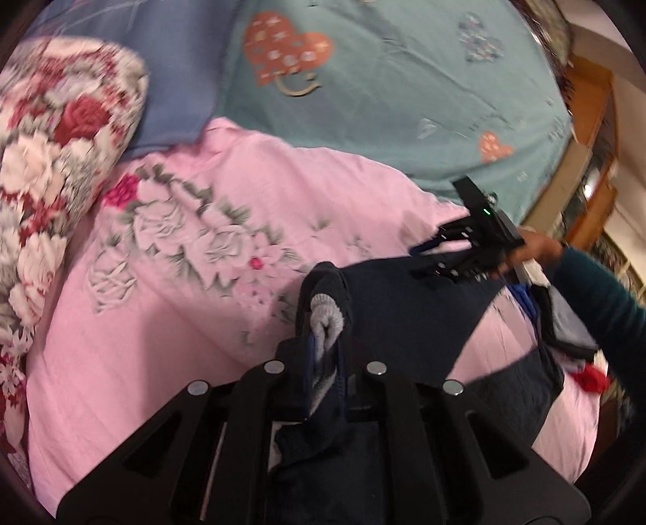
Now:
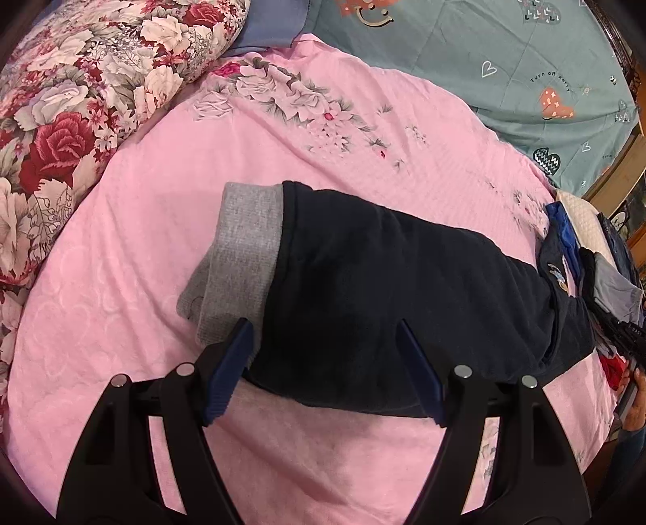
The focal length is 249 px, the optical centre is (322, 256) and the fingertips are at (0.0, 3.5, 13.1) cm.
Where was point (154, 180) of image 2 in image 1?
[88, 428]
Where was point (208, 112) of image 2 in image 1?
[107, 295]
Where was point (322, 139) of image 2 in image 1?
[256, 313]
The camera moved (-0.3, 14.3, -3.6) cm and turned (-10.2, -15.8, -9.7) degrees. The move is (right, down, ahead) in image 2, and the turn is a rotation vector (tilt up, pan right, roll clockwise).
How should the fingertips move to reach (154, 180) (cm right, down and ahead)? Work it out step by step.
In image 1: (88, 428)
Lens distortion: too large to triangulate
Depth ~ 17.7 cm
Right of the camera ~ -15.1 cm
Down from the camera ~ -6.8 cm
From the fingertips = (right, down, depth) - fingertips = (-15.1, -6.8, 17.7) - (0.0, 3.5, 13.1) = (-15.1, -10.3, 4.6) cm
Would the fingertips close on that exact spot? no
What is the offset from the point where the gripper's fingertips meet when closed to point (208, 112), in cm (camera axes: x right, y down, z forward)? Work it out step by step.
In image 1: (107, 295)
Lens distortion: too large to triangulate
Depth ~ 23.6 cm
Right of the camera ~ -13.6 cm
Down from the camera ~ -17.1 cm
From the fingertips = (right, down, depth) - fingertips = (-13.6, -17.1, 23.6) - (0.0, 3.5, 13.1) = (-13.6, -20.6, 10.5) cm
Would the fingertips close on that exact spot? no
